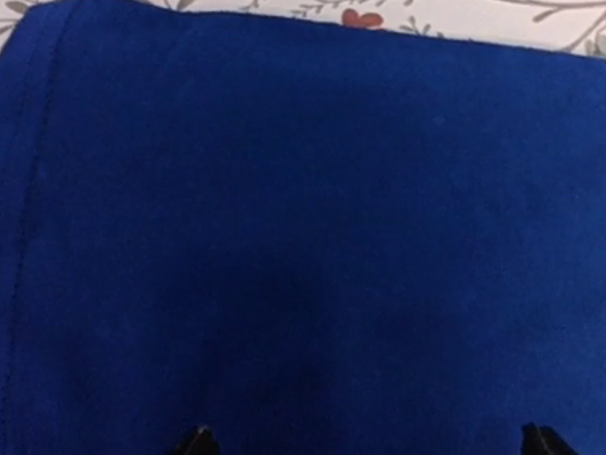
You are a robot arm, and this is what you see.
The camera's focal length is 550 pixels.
Where along the depth axis is the surface at (595, 28), counting from the camera?
a. 94mm
b. 46mm
c. 66mm
d. 133mm
d
What is the direct line distance between the surface at (39, 148) and the surface at (127, 110)?
a. 24mm
b. 13mm
a
How far is the surface at (479, 320) from me, looking through this camera?
a. 446mm
b. 226mm
c. 878mm
d. 115mm
d
is the surface at (39, 148) closer than 190mm to the camera
a. Yes
b. No
a
How far back from the lens is the surface at (336, 442)?
a. 78mm
b. 55mm
c. 110mm
d. 156mm
c
